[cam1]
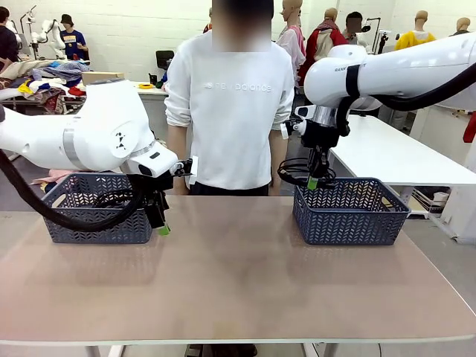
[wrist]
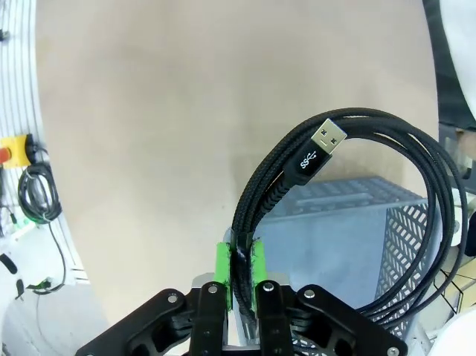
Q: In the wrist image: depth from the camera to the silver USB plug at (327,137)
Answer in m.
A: 0.110 meters
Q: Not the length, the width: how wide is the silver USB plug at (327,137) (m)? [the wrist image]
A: 0.011 meters
